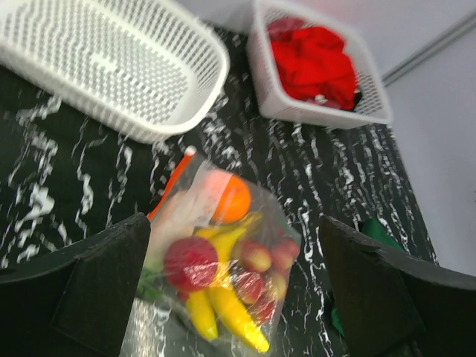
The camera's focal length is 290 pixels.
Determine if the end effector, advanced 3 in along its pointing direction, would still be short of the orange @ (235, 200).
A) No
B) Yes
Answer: B
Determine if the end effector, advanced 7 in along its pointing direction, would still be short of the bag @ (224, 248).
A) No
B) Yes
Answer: A
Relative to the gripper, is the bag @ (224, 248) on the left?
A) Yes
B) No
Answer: A
